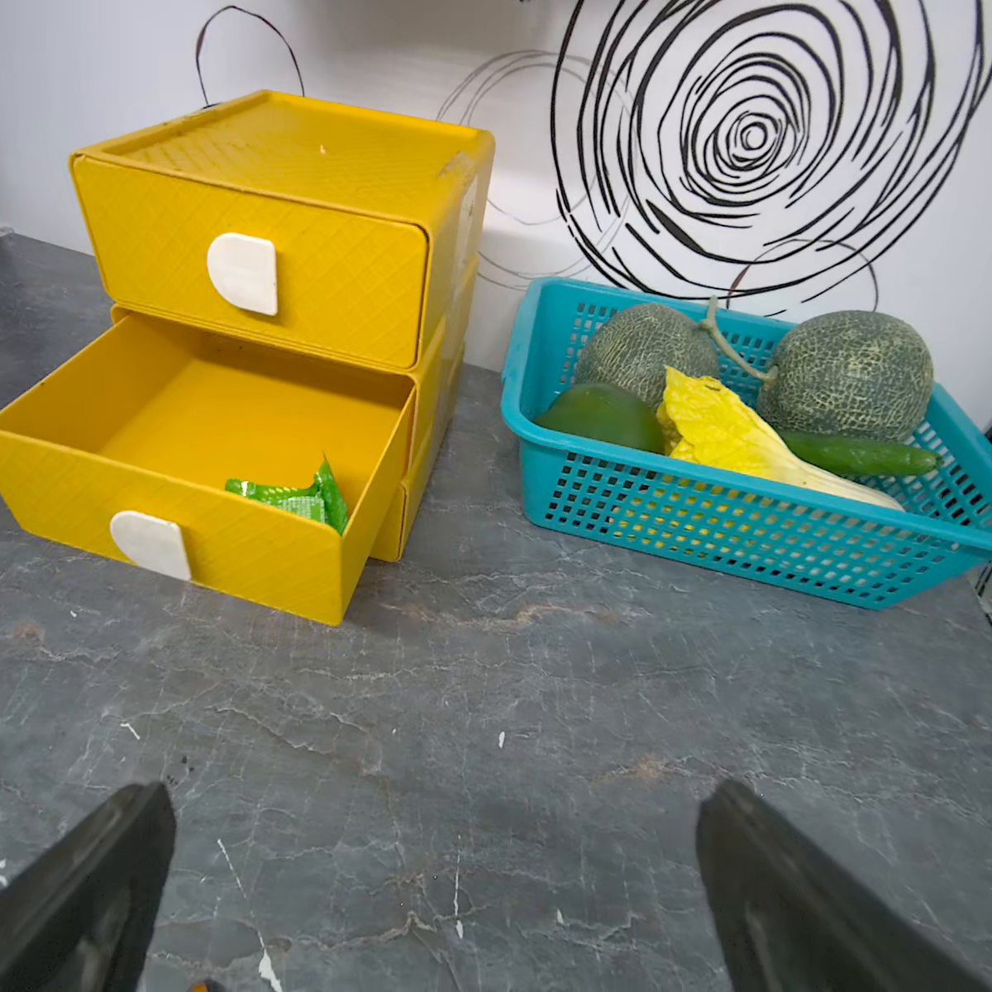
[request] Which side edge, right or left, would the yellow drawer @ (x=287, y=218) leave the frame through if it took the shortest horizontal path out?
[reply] Left
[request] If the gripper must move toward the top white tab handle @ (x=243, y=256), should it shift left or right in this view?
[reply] Left
